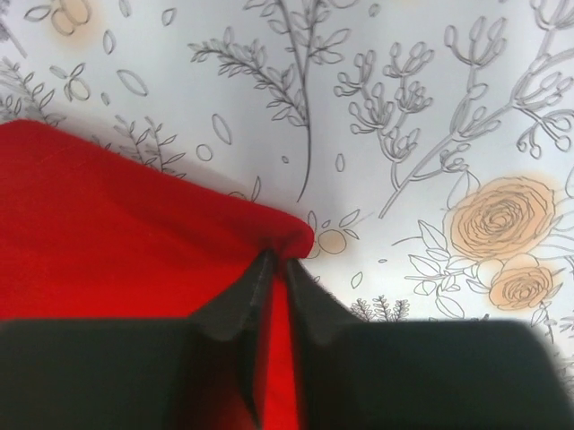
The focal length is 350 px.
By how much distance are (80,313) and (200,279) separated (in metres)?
0.07

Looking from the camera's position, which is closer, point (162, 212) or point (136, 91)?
point (136, 91)

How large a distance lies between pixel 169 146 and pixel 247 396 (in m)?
0.09

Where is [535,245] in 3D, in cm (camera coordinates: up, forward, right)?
(-1.1, 14.1, 10.4)

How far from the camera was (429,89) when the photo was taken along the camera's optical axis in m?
0.11

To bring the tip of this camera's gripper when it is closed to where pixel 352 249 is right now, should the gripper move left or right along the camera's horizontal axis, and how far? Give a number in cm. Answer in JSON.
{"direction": "right", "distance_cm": 3.1}

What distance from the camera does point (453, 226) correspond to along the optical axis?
138 mm

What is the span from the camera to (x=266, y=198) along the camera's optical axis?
13.5cm

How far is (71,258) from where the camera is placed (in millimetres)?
150

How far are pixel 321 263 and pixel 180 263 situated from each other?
0.198ft

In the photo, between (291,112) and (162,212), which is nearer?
(291,112)

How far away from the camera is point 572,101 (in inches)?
4.31

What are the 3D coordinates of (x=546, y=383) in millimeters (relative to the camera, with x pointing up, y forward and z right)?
(-14, 29, 22)

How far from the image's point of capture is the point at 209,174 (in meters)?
0.13

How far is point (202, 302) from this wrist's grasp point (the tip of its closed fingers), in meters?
0.04

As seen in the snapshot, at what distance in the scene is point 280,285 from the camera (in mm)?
153

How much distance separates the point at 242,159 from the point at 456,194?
0.262 ft

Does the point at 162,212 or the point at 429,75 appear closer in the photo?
the point at 429,75

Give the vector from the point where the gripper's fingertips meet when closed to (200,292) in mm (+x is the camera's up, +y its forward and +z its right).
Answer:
(-15, 9, -34)

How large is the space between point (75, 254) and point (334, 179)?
113 mm

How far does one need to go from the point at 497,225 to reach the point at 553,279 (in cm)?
4.3

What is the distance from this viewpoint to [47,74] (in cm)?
11.4

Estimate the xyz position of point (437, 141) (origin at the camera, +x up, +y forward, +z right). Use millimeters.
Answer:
(26, 119, 53)

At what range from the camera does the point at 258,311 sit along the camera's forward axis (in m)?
0.10

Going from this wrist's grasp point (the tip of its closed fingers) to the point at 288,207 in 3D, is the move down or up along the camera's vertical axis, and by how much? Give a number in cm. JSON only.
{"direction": "up", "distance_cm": 2.2}
